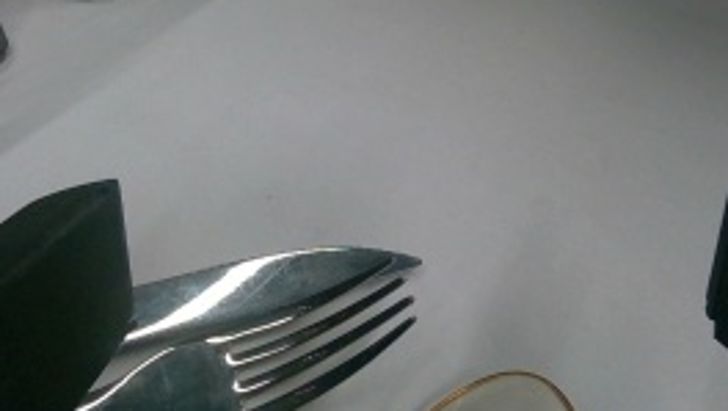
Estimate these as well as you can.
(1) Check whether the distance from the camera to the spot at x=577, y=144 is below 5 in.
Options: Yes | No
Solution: No
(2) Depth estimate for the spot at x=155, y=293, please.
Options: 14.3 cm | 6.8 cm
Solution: 14.3 cm
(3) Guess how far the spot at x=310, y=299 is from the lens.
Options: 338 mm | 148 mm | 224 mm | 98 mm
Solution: 148 mm
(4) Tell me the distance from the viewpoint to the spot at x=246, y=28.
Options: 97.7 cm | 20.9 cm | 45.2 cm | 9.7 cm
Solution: 20.9 cm
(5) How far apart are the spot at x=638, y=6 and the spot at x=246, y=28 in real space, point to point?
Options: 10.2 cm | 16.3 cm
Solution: 16.3 cm
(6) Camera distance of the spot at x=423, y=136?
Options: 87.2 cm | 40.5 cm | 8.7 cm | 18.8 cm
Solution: 18.8 cm
